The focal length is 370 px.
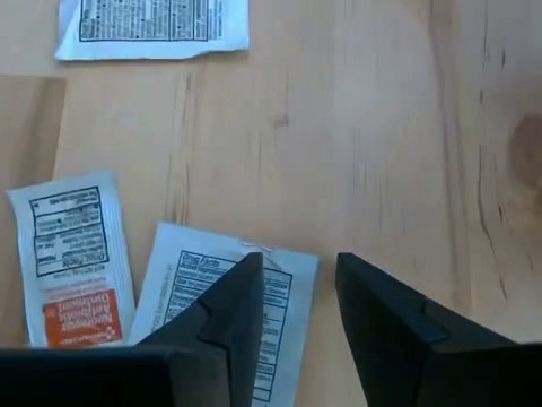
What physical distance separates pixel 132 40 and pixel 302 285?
0.314 feet

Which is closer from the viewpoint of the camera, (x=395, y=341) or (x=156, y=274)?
(x=395, y=341)

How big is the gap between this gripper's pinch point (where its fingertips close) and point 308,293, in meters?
0.008

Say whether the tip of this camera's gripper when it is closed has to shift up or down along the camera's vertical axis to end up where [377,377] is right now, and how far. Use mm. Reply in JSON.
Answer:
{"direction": "down", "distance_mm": 17}

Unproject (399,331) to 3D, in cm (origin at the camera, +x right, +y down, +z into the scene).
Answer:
(2.3, 2.3, 6.6)

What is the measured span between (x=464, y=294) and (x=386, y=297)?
5.0cm

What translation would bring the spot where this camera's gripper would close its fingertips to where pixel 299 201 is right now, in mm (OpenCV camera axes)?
(-1, -20, 3)

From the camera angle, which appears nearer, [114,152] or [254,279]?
[254,279]

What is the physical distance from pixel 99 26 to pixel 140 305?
0.299 feet

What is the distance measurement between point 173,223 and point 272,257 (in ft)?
0.10

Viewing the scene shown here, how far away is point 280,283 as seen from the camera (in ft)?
0.35

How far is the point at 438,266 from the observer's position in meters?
0.11

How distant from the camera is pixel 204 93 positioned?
0.384ft

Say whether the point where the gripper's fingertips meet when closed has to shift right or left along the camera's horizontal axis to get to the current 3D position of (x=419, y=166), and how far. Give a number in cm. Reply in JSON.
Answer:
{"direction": "right", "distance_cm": 3.7}

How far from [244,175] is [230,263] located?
0.089 ft

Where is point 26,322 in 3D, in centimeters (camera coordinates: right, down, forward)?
(-7.1, 3.5, 10.5)

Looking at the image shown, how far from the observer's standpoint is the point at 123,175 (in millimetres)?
112

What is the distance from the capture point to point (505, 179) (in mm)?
115

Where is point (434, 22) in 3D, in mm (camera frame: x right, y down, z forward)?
(55, -61, 123)

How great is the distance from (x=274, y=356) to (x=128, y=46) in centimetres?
10.8

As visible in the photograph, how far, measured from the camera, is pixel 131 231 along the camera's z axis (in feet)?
0.36

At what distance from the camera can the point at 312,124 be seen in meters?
0.12

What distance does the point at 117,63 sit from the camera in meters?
0.12

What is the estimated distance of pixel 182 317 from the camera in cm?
6.7

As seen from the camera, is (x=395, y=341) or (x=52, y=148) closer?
(x=395, y=341)
